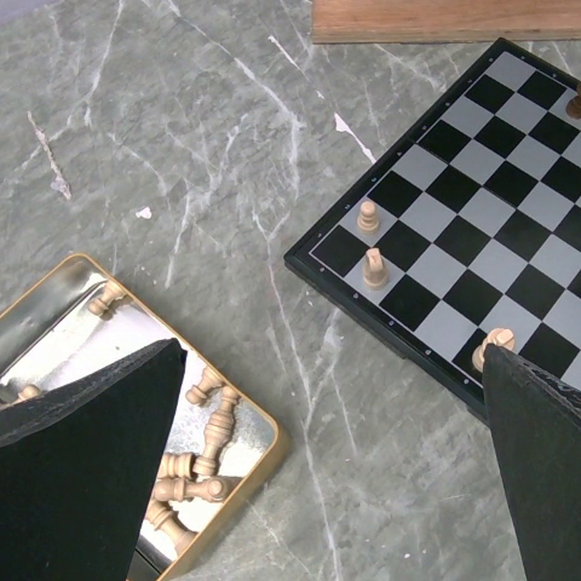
Where would you grab the board at pixel [544, 239], its right or left side, to pull it out toward the nearest side edge of the image?
1: left 2: right
2
After the wrist spins the camera 180 degrees about its viewing axis, where does the board at pixel [544, 239] appear, right or left?
1: left 2: right
1
